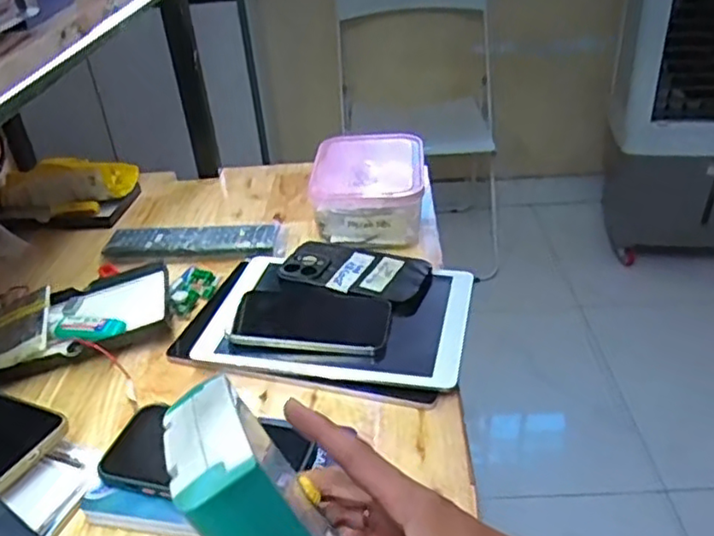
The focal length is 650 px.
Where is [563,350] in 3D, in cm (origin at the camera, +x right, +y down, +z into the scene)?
(59.1, 23.6, 186.8)

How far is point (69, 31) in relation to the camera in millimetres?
451

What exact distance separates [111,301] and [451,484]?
389 millimetres

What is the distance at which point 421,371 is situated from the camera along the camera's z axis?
0.549 meters

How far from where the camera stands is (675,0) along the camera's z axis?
1514 millimetres

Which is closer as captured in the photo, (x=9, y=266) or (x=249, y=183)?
(x=9, y=266)

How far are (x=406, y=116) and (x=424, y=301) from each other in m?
1.555

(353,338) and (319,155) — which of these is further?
(319,155)

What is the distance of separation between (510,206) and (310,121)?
0.755m

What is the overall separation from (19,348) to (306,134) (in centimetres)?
185.7

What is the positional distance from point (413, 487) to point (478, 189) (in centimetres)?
186.4

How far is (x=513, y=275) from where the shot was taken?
189.2 centimetres

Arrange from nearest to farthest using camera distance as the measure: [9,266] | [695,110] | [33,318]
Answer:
[33,318] < [9,266] < [695,110]

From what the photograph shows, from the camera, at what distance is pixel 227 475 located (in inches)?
10.06

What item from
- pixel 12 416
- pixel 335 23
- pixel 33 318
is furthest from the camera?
pixel 335 23

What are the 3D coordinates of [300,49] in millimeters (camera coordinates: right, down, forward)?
(-181, -697, 2073)

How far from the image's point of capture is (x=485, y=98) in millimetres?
1971

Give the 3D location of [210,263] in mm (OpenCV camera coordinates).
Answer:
(-164, -5, 731)

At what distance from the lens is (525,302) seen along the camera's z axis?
6.180ft

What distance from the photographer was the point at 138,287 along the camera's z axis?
66.7 cm

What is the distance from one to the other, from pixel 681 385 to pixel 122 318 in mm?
1700

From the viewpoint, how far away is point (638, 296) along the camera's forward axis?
6.259ft

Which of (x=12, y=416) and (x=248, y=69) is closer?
(x=12, y=416)
